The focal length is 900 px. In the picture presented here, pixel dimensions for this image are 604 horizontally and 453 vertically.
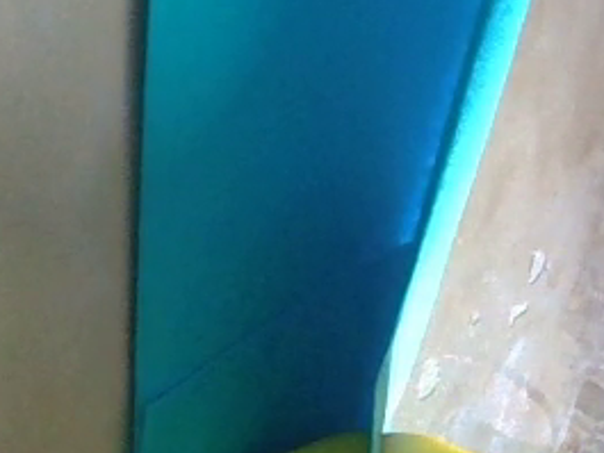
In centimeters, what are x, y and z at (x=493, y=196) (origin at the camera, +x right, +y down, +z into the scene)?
(2.9, -0.5, 13.6)

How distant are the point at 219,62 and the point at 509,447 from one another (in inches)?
5.55

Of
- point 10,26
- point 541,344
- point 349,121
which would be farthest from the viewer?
point 541,344

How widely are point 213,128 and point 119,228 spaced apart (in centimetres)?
1.0

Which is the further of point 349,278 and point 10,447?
point 349,278

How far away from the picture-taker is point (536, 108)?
0.144 metres

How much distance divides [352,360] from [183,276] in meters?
0.026

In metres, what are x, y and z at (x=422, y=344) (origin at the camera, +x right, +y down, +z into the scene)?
(0.017, 0.016, 0.126)

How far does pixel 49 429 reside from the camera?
6.5 cm

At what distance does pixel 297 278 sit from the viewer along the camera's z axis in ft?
0.272

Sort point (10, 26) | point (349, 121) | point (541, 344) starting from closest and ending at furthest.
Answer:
point (10, 26), point (349, 121), point (541, 344)

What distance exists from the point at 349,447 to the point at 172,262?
0.029m

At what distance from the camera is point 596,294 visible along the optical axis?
0.229 meters

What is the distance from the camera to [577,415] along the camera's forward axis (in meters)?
0.248

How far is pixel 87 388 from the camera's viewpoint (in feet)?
0.223

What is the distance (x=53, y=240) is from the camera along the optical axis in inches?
2.38

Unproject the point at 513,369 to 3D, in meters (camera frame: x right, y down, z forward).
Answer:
(0.041, 0.028, 0.174)

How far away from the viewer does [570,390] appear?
22.9 cm

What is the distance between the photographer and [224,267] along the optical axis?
0.075 m

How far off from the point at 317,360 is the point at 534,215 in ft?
0.273

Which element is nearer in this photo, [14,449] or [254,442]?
[14,449]

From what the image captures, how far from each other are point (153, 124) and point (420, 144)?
0.100 ft
